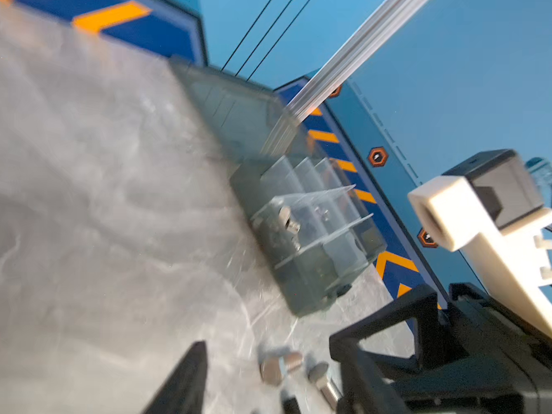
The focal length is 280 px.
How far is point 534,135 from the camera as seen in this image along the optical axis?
48.9 centimetres

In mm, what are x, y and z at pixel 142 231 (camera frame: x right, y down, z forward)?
(-123, 21, 257)

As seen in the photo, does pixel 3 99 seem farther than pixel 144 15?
No

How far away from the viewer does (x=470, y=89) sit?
0.532m

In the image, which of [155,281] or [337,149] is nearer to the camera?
[155,281]

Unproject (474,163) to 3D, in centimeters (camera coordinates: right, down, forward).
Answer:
(9.9, -2.1, 13.9)

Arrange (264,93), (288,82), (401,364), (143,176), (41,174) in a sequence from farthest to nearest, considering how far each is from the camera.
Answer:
(288,82)
(264,93)
(143,176)
(41,174)
(401,364)

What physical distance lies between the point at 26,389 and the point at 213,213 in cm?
20.3

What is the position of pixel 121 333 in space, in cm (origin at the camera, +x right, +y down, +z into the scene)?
(-11.4, 8.7, 20.6)

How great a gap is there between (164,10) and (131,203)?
0.264m

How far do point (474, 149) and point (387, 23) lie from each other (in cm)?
30.3

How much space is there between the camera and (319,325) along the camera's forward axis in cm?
36.6

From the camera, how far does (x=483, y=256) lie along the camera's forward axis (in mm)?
144

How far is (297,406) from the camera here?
268 mm

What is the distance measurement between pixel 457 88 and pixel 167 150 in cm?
55.6

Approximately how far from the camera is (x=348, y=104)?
2.197ft

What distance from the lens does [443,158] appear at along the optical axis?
56.8 centimetres

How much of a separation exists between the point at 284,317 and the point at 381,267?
0.407 m

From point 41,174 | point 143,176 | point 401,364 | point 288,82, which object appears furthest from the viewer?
point 288,82

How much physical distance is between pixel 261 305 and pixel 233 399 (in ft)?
0.296

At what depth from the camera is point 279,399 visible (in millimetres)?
273

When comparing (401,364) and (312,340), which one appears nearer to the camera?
(401,364)

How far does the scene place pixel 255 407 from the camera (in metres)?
0.252
